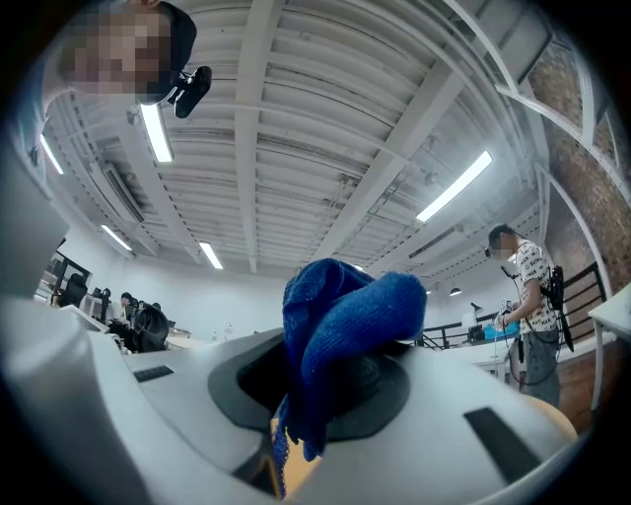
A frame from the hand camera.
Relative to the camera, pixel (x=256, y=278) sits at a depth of 365 cm.
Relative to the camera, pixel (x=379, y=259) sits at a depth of 365 cm.
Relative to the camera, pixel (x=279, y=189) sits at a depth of 200 cm.
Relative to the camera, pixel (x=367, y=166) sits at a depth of 168 cm.
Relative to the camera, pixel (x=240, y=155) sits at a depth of 132 cm.
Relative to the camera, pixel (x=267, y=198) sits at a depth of 213 cm.
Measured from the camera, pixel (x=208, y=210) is 230 cm away.
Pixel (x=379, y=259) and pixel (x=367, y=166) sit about 256 cm from each other.
